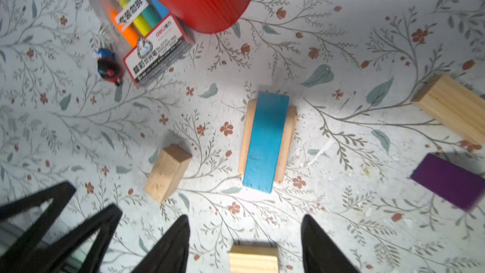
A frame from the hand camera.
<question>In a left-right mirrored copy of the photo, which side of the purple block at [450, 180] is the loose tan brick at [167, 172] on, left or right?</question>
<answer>right</answer>
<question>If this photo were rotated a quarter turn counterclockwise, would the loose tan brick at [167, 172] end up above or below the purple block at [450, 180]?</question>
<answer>below</answer>
